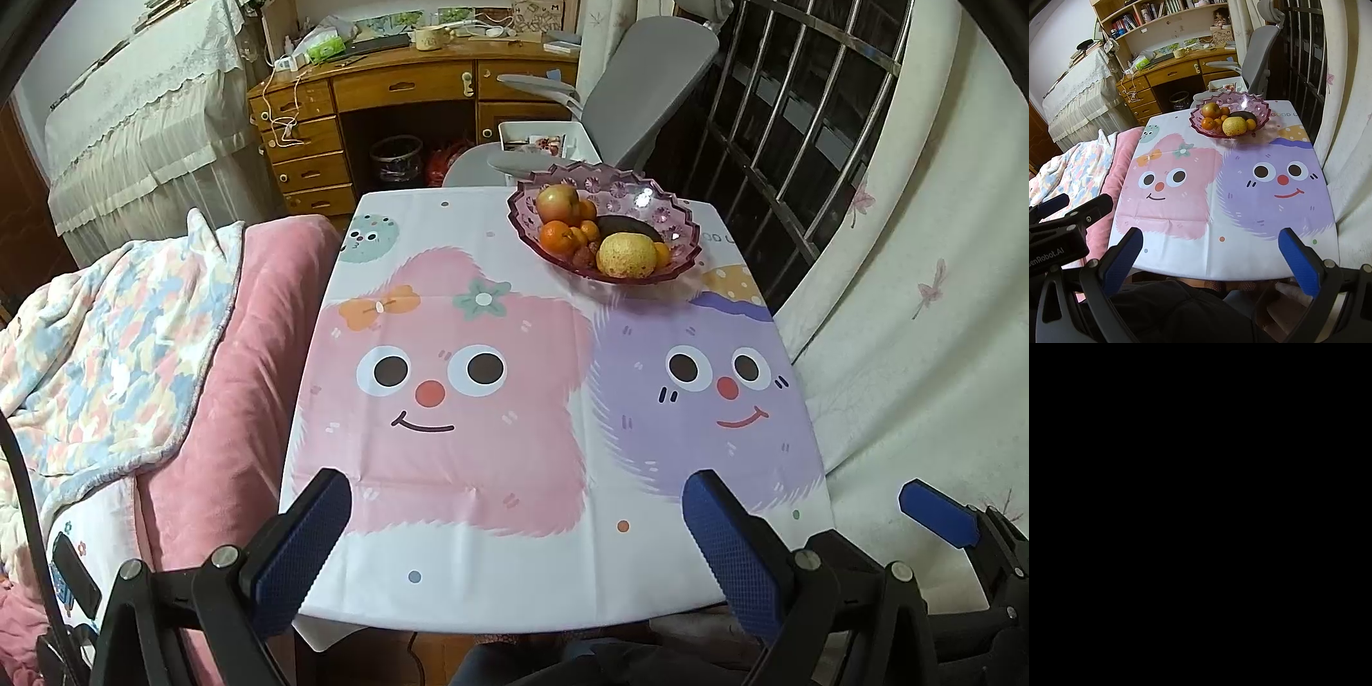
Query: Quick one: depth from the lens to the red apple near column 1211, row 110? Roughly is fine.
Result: 52 cm
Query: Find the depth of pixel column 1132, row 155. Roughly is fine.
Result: 87 cm
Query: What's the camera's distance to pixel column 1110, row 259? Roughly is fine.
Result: 8 cm
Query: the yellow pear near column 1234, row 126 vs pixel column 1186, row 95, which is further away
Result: pixel column 1186, row 95
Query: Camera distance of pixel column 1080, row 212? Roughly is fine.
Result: 10 cm
